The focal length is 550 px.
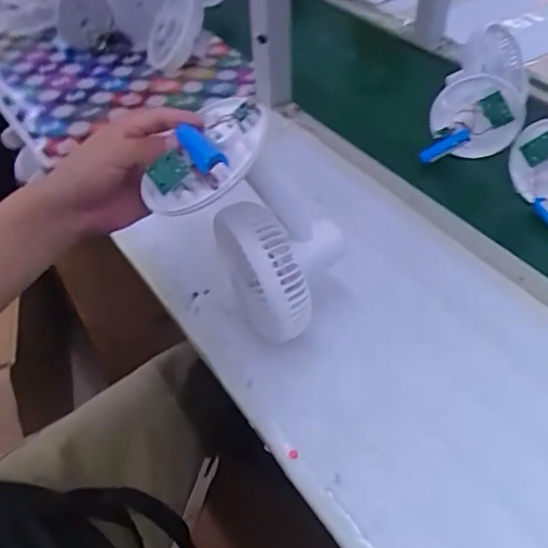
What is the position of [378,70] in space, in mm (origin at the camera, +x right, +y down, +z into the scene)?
(213, -416, 1119)

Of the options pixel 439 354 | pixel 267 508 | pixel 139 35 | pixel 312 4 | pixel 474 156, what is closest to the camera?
pixel 439 354

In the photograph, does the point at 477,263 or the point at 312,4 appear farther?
the point at 312,4

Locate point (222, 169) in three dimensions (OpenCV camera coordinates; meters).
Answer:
(-0.037, -0.074, 0.389)

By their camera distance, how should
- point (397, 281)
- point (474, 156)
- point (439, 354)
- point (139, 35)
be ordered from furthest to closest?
point (139, 35) → point (474, 156) → point (397, 281) → point (439, 354)

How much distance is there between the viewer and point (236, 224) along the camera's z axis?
45.7 cm

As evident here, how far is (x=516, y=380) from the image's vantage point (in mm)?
498

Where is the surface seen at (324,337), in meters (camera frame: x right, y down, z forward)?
(0.048, 0.061, 0.527)

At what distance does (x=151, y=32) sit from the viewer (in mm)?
1063

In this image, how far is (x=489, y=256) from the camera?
0.607 m

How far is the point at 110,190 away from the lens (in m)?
0.462

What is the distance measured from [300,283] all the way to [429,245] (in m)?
0.225

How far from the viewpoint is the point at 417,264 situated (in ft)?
1.964

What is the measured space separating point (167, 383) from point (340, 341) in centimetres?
32.3

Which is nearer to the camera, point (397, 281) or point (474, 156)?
point (397, 281)

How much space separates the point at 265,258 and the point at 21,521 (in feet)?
0.904

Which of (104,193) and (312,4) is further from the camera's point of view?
(312,4)

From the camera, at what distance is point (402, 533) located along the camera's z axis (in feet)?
1.339

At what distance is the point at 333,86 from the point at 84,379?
1006mm

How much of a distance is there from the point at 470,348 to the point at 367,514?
203mm

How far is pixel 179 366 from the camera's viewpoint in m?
0.770

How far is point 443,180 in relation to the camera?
783mm

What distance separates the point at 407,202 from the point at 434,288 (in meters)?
0.146
